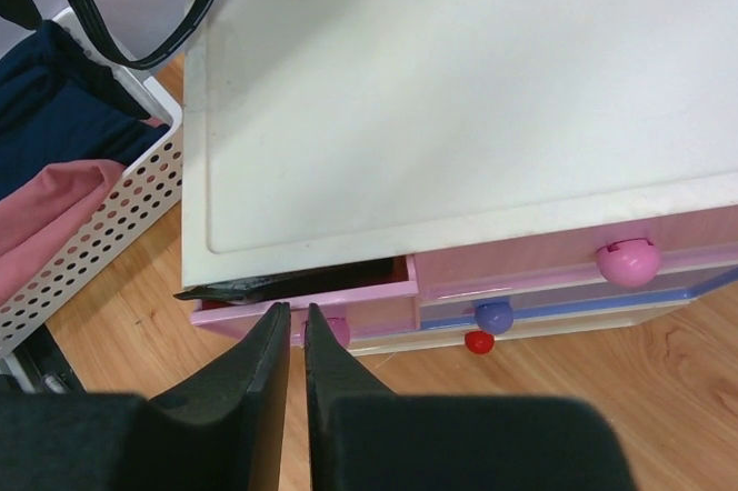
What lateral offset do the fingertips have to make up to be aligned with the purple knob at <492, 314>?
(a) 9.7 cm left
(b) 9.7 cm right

(b)

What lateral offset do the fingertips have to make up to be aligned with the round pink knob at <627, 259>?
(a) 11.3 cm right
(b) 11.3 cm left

(a)

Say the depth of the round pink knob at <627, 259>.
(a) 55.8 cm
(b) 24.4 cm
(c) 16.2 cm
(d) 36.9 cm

(c)

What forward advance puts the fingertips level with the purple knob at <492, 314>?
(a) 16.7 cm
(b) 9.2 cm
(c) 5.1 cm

(c)

